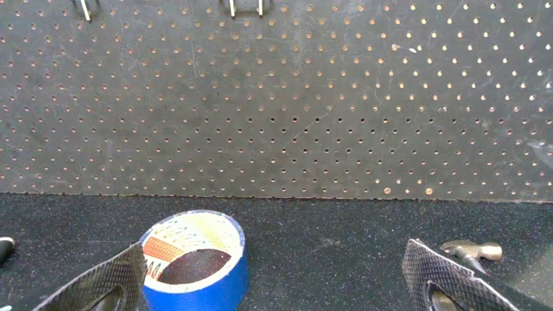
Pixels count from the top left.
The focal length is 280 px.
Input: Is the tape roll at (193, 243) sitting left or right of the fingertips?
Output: Left.
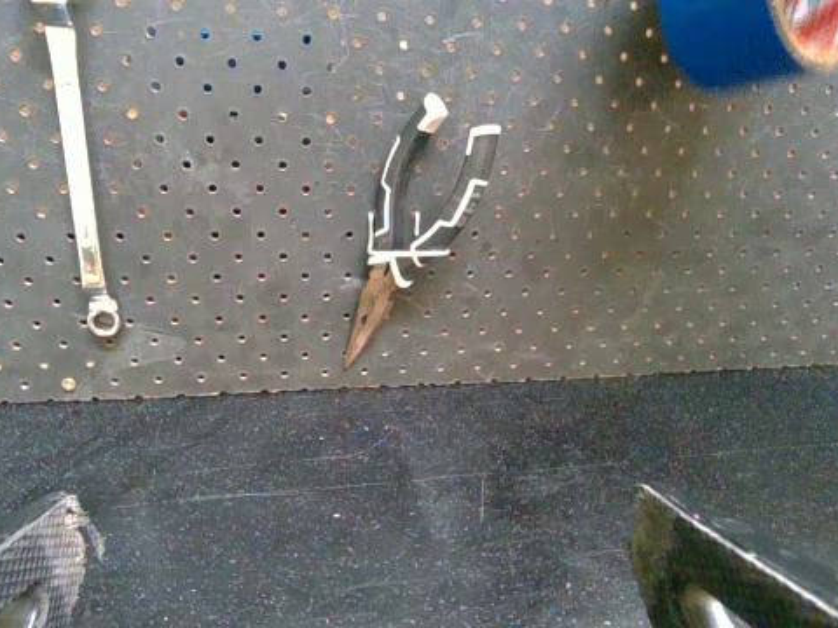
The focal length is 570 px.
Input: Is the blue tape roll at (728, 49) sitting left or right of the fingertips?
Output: Right.
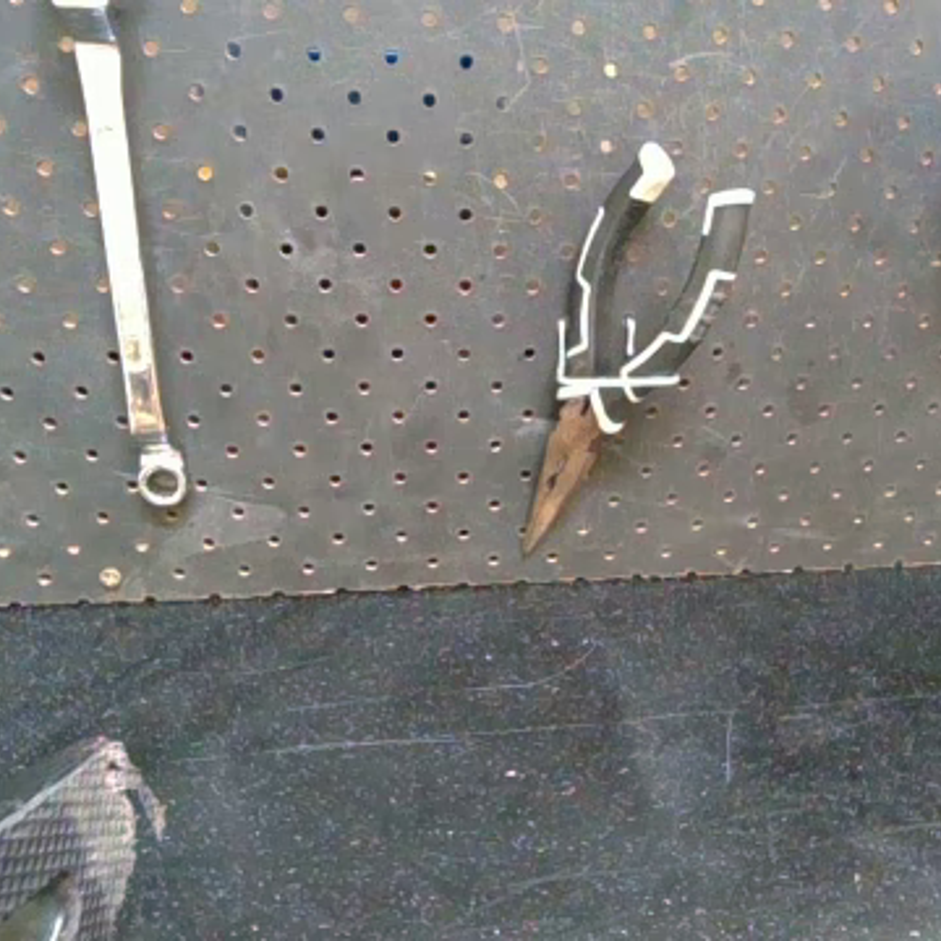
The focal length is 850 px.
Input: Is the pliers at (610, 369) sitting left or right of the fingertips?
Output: Right.
